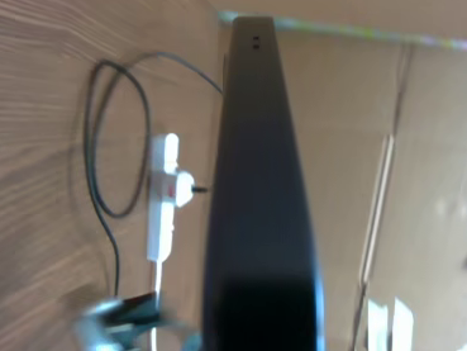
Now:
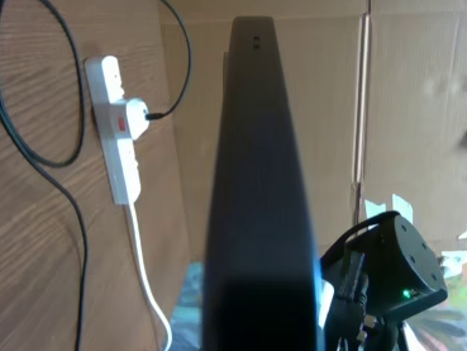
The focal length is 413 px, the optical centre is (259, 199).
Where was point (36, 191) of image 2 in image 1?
[93, 235]
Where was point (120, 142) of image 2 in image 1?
[165, 206]
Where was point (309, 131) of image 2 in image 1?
[326, 226]
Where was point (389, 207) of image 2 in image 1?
[390, 309]
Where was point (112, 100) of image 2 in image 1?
[166, 170]
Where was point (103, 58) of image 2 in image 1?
[167, 135]
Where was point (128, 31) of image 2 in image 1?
[188, 115]
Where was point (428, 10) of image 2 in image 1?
[446, 141]
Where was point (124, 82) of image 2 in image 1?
[179, 157]
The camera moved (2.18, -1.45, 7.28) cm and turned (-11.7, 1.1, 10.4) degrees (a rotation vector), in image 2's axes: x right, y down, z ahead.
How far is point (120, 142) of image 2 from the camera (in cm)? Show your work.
In image 1: (165, 206)
Lens distortion: small
With the camera's turn undone = (165, 206) rotated by (11.7, -1.1, -10.4) degrees = (150, 139)
Disparity in x = 150 - 120 = 30 px
Pixels from centre = 150 - 259 = -109 px
Depth = (focal length * move right - pixels from centre * move ahead) / disparity = (413 * 2.18 - (-109) * 7.28) / 30 = (900.34 - (-793.52)) / 30 = 1693.86 / 30 = 56.5 cm
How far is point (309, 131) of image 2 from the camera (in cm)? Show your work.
In image 1: (326, 226)
Lens distortion: small
With the camera's turn undone = (326, 226) rotated by (11.7, -1.1, -10.4) degrees = (315, 130)
Disparity in x = 315 - 309 = 6 px, too small to triangulate
Depth by eye ~ 97.6 cm
